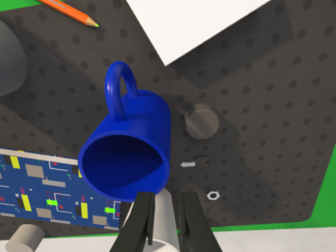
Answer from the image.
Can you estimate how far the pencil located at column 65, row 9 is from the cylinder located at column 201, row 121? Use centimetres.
About 16.2 centimetres apart.
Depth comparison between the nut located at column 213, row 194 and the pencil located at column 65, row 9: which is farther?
Looks like the nut.
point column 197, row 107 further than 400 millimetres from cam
No
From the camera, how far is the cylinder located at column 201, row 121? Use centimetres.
Roughly 19.1 centimetres.
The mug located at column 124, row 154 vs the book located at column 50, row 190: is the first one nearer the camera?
Yes
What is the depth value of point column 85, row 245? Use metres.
About 1.578 metres.
